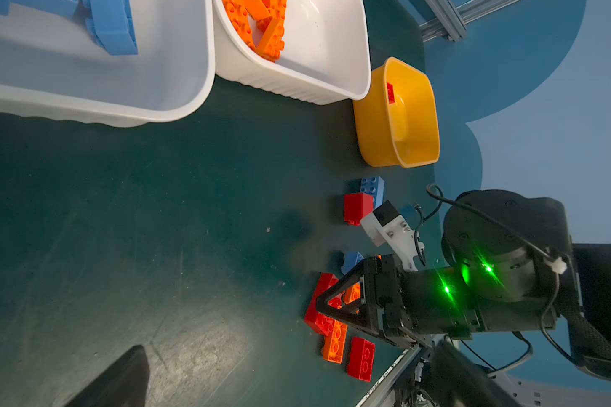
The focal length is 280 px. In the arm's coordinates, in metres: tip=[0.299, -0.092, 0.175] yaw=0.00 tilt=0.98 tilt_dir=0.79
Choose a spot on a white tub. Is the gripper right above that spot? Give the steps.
White tub: pixel (24, 64)
Going straight down, the gripper lands at: (128, 283)
Error right in the image ≈ -0.071 m
Error up in the image ≈ 0.131 m
Image right, in the arm's axes = (cos(yaw), sin(yaw)) = (cos(0.00), sin(0.00)) = (1.000, 0.000)
Image up, in the arm's axes = (-sin(yaw), cos(yaw)) = (0.000, 1.000)
Move = error right · image right + error up · image up = -0.071 · (1.000, 0.000) + 0.131 · (0.000, 1.000) = (-0.071, 0.131) m
Target = tip + move = (0.299, -0.092) + (-0.071, 0.131) = (0.228, 0.039) m
Length of the move = √((-0.071)² + 0.131²) = 0.149 m
Lined up (within 0.02 m)? 0.149 ≥ 0.02, so no
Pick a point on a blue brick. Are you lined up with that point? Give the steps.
Blue brick: pixel (108, 23)
Going straight down, the gripper lands at: (128, 283)
Error right in the image ≈ -0.035 m
Error up in the image ≈ 0.161 m
Image right, in the arm's axes = (cos(yaw), sin(yaw)) = (cos(0.00), sin(0.00)) = (1.000, 0.000)
Image up, in the arm's axes = (-sin(yaw), cos(yaw)) = (0.000, 1.000)
Move = error right · image right + error up · image up = -0.035 · (1.000, 0.000) + 0.161 · (0.000, 1.000) = (-0.035, 0.161) m
Target = tip + move = (0.299, -0.092) + (-0.035, 0.161) = (0.264, 0.069) m
Length of the move = √((-0.035)² + 0.161²) = 0.165 m
Lined up (within 0.02 m)? 0.165 ≥ 0.02, so no
